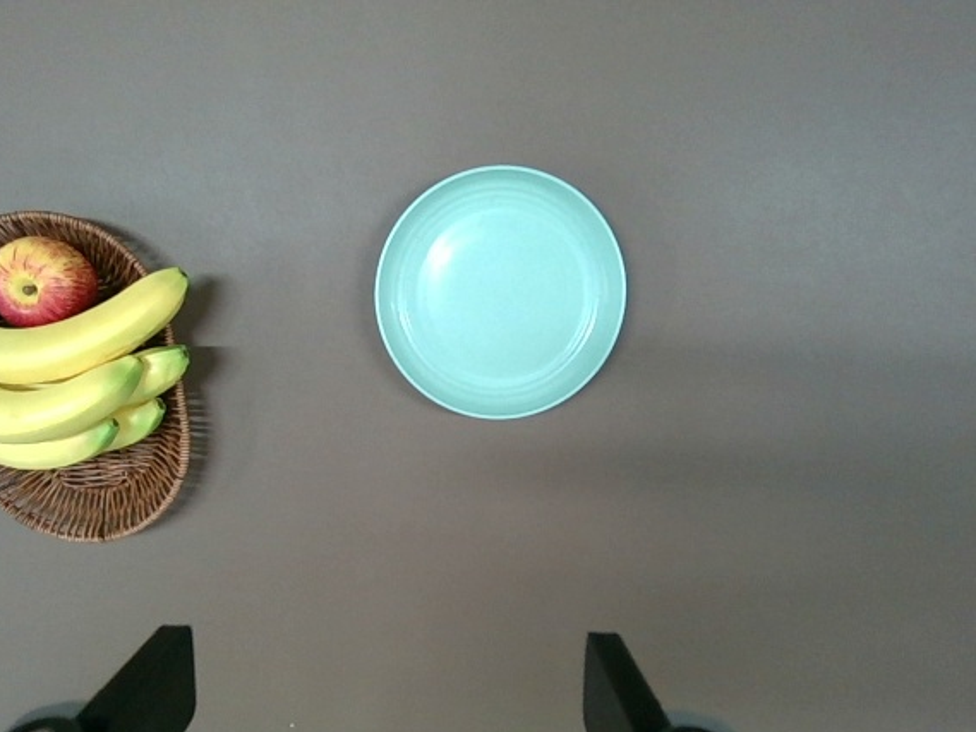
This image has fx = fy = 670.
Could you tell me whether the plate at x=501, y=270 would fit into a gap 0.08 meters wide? no
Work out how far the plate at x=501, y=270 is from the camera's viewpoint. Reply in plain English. Around 0.542 meters.
